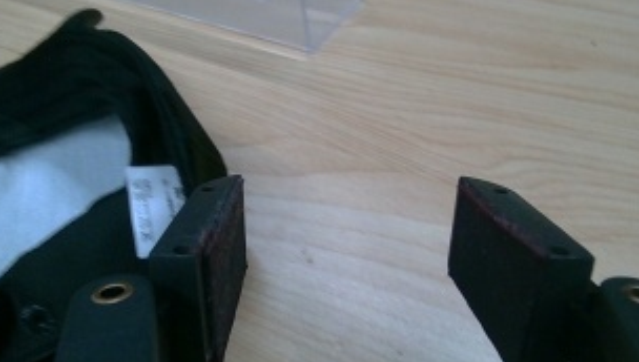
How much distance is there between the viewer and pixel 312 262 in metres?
0.17

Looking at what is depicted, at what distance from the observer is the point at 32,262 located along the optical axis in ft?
0.54

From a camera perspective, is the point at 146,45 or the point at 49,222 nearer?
the point at 49,222

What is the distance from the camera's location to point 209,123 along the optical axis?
0.733 ft

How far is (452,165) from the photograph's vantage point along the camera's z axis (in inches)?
7.63

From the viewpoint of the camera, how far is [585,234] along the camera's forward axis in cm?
16.8

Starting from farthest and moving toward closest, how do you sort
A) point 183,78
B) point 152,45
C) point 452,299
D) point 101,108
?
point 152,45
point 183,78
point 101,108
point 452,299

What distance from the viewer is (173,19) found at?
0.29 m

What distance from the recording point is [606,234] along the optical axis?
16.7 centimetres

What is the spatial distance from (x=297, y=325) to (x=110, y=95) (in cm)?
13.3

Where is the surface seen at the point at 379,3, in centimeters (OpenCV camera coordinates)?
(3.6, -10.7, 27.8)

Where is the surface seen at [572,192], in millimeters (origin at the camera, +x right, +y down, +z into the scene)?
(100, 5, 180)

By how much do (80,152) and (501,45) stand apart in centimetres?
21.6

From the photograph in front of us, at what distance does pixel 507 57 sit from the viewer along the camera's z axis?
0.23m

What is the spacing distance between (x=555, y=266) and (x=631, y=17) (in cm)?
24.3

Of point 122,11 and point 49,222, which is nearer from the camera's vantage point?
point 49,222

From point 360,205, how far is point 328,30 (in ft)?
0.40
